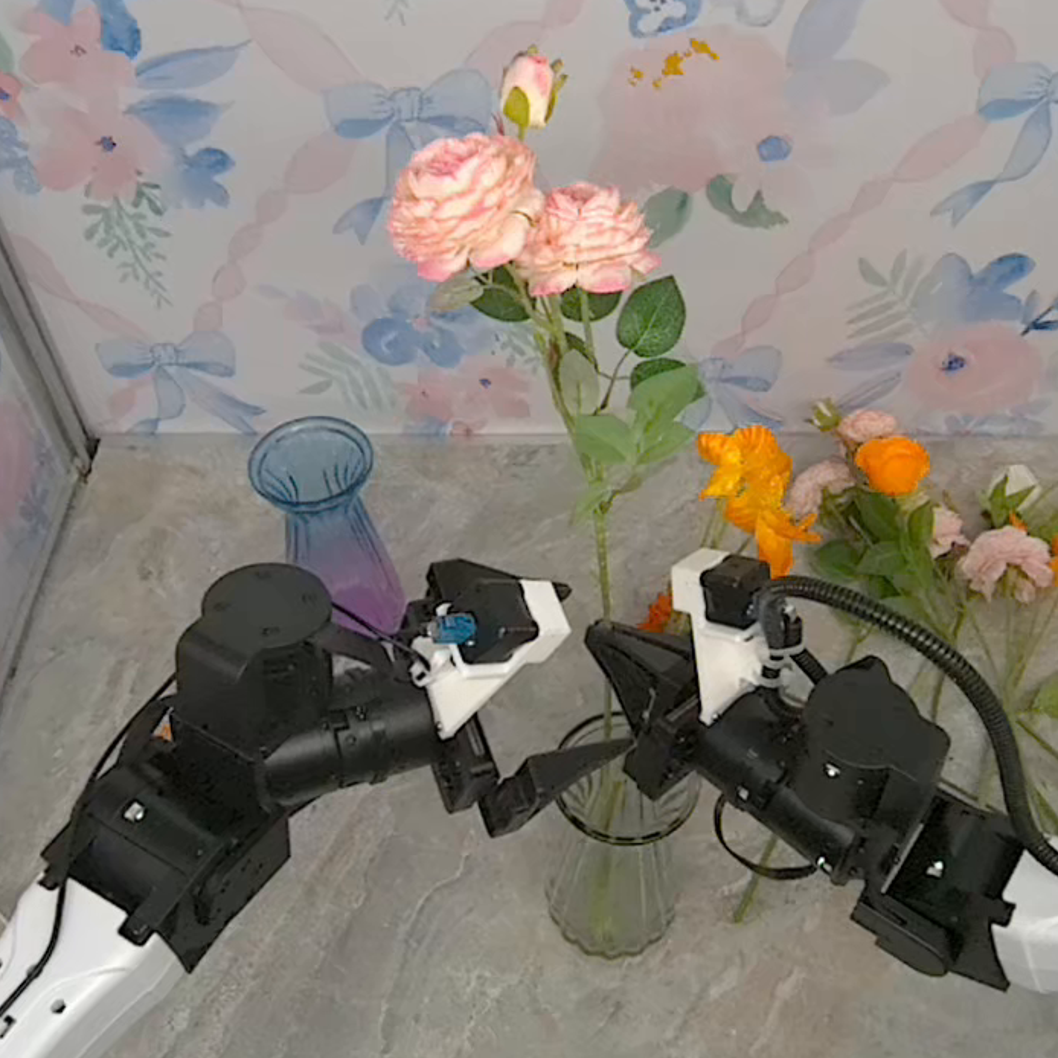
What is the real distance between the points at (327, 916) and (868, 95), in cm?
82.2
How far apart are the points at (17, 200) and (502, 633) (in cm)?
79.0
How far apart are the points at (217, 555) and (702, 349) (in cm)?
53.6
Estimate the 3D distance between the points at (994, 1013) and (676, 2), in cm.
82.8
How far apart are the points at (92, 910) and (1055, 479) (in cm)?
104.9
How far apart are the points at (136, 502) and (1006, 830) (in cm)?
92.3
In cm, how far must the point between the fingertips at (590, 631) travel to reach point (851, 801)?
20.7
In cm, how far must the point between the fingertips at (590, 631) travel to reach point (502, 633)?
21.0
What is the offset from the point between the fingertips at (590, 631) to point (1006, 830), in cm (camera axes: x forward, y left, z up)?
-12.8, -21.0, -9.4
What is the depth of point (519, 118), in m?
0.52
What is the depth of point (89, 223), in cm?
106.0
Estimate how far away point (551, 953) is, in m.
0.89
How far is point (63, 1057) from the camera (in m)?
0.45
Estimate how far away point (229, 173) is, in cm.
102.3
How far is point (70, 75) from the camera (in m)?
0.95
